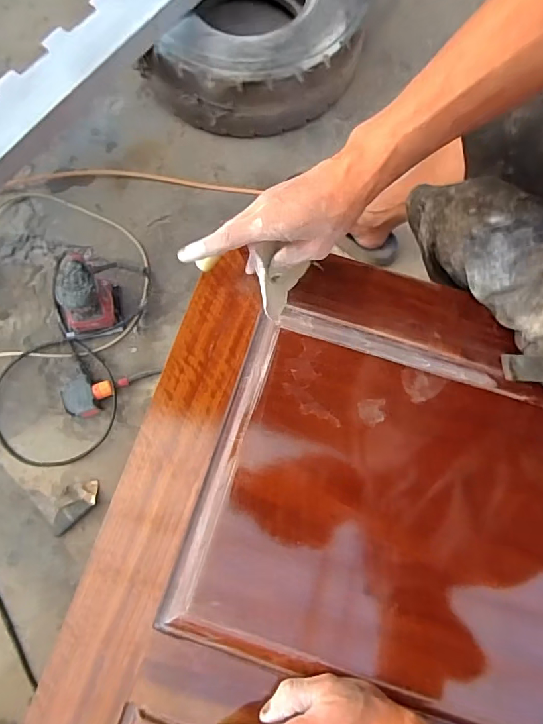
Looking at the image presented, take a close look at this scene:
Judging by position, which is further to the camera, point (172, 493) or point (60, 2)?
point (60, 2)

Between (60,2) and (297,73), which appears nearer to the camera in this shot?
(297,73)

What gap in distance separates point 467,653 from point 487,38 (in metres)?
0.489

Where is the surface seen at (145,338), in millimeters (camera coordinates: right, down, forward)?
(-261, -48, 902)

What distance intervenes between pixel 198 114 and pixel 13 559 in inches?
37.55

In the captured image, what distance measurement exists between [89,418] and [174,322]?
0.254 m

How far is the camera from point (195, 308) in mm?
483

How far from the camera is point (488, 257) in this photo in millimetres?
460

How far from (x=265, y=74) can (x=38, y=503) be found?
922 mm

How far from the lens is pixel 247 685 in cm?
37.9

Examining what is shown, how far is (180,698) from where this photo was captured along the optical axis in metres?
0.373

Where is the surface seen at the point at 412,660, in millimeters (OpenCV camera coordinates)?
(124, 265, 392)

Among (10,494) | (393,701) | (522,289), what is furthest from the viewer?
(10,494)

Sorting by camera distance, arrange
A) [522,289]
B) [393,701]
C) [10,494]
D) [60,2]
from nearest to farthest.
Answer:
[393,701] → [522,289] → [10,494] → [60,2]

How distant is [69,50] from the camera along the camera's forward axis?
32.11 inches

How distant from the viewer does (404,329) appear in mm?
491

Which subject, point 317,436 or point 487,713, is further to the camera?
point 317,436

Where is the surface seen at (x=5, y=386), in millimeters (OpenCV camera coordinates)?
(-532, 50, 859)

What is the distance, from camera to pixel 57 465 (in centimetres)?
81.5

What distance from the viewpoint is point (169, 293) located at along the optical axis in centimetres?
93.0

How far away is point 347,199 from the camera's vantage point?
37.7 centimetres

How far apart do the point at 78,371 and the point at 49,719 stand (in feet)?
1.944

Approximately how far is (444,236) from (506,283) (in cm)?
7.9
